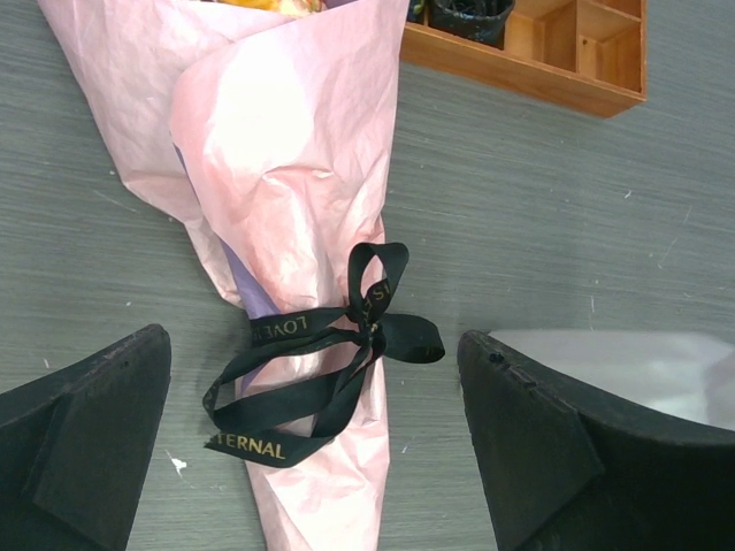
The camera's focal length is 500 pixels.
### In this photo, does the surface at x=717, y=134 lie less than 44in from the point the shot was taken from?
yes

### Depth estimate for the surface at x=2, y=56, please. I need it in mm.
343mm

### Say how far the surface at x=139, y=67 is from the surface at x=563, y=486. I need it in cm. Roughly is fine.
33cm

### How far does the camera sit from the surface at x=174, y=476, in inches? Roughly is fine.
14in

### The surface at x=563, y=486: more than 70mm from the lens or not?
yes

